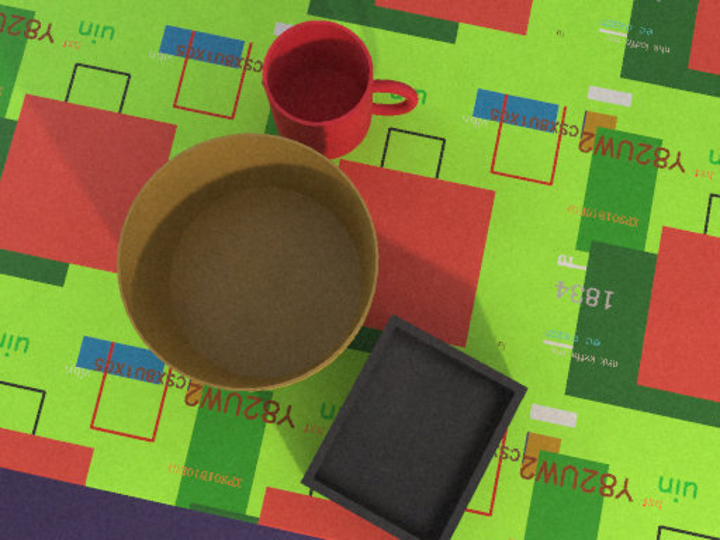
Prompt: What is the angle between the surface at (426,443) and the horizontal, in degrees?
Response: 0

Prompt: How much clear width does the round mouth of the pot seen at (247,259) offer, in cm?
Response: 18

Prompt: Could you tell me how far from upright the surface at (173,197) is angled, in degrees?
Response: 5

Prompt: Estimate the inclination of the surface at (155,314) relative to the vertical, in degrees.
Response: 6

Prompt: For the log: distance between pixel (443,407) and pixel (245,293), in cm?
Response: 19

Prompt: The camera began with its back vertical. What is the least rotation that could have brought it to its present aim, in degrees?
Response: 81

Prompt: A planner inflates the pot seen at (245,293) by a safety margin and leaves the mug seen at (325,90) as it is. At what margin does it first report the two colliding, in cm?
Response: 2

